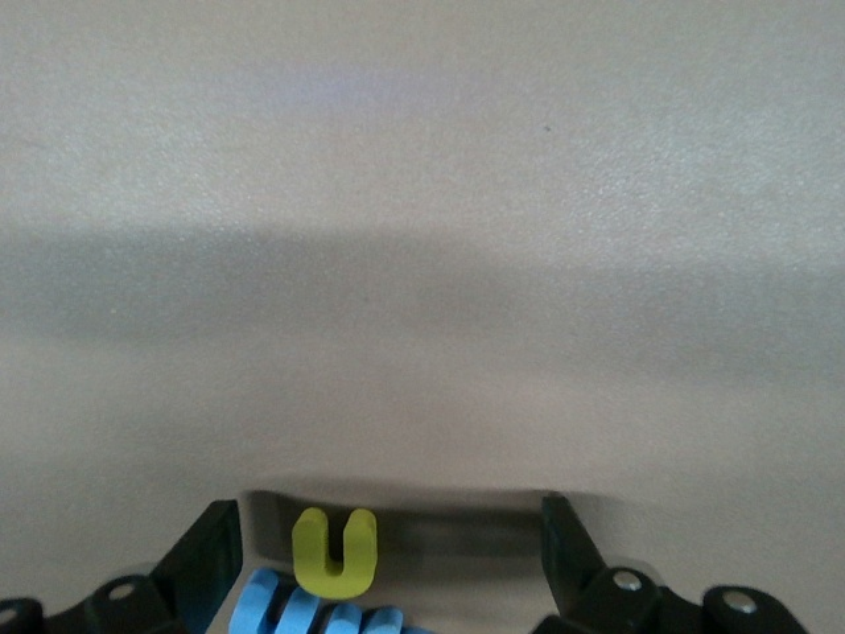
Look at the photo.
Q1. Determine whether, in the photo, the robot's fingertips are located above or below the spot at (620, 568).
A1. above

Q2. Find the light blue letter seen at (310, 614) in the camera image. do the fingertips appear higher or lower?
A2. higher

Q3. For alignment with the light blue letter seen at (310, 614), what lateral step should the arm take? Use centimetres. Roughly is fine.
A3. left 2 cm

